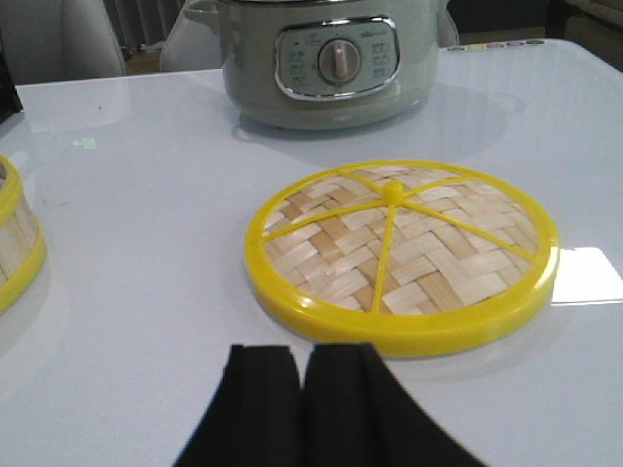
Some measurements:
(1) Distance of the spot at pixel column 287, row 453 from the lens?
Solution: 8.2 centimeters.
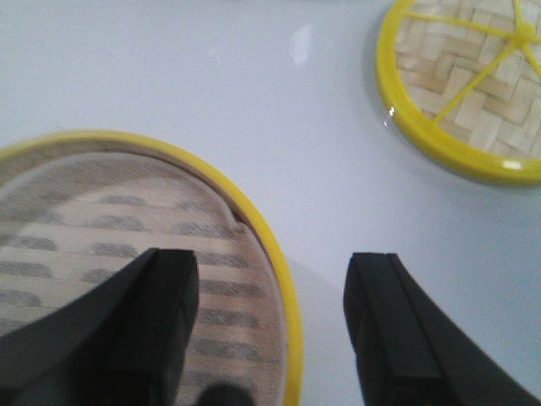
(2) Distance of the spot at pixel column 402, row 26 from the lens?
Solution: 38.4 centimeters.
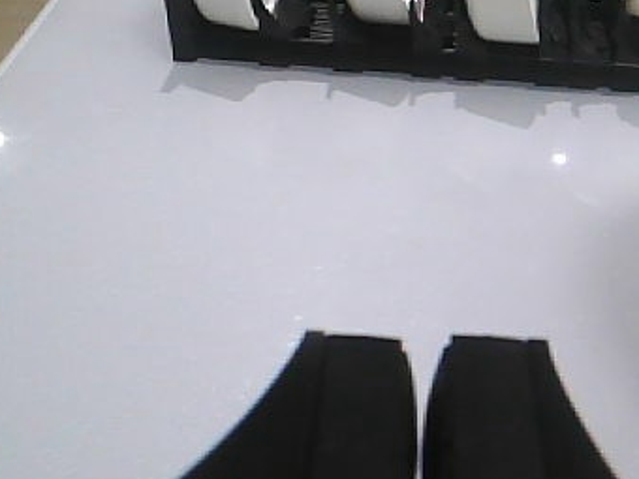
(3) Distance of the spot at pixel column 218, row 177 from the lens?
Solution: 62.1 centimeters.
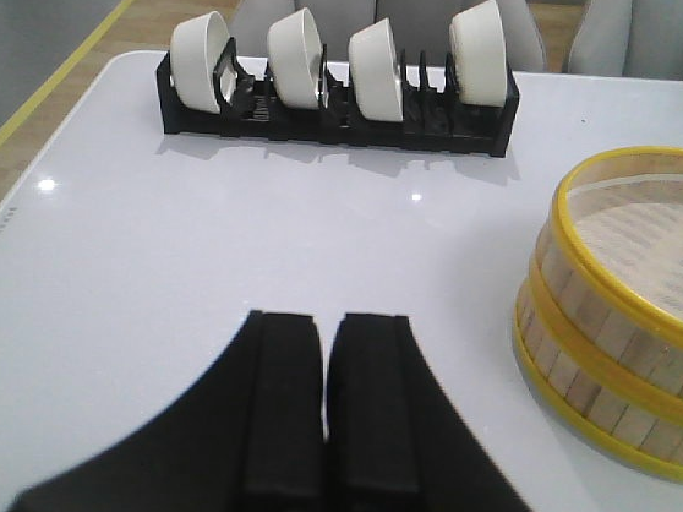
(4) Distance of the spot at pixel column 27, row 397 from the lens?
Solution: 43.9 centimeters.
